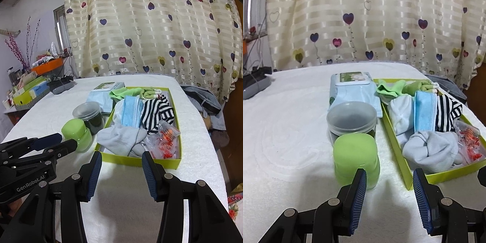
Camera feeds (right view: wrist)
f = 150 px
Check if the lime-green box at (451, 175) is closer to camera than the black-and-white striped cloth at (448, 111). Yes
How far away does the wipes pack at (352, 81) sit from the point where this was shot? 27.0 centimeters
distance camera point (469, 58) 76.6 centimeters
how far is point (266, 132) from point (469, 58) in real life 110.0 centimeters
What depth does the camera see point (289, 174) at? 19.7 centimeters
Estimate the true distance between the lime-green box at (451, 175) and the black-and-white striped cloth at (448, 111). 11.0 centimeters
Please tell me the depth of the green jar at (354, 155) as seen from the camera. 15.1 centimeters
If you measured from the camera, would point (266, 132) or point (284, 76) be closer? Point (266, 132)
